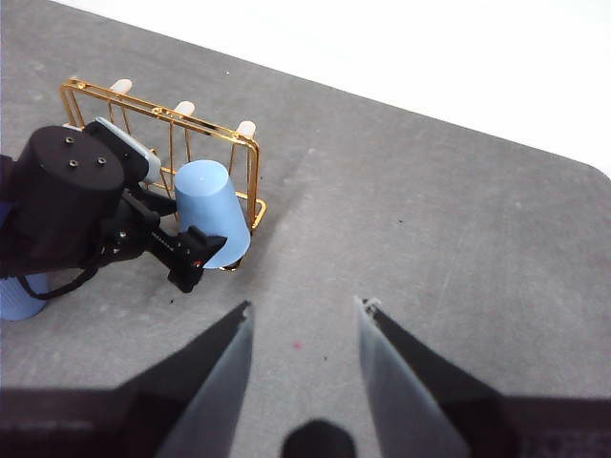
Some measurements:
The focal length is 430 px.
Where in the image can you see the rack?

(163,112)

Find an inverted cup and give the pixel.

(212,219)

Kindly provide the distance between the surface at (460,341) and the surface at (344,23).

Approximately 545 mm.

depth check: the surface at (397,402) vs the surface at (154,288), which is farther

The surface at (154,288).

